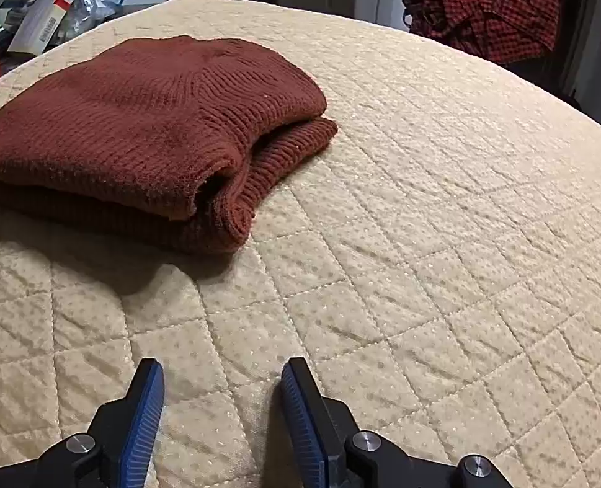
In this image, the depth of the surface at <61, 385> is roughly 0.099 m.
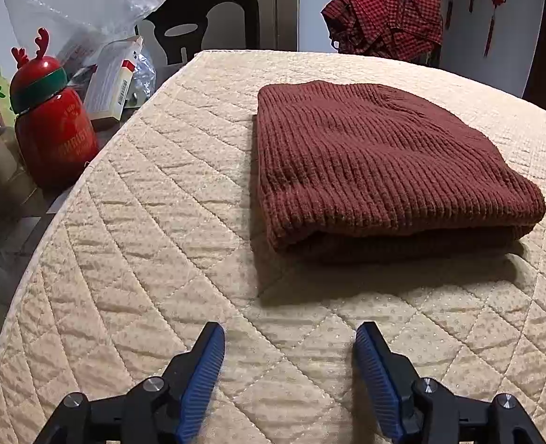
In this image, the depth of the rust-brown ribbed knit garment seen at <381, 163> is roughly 0.144 m.
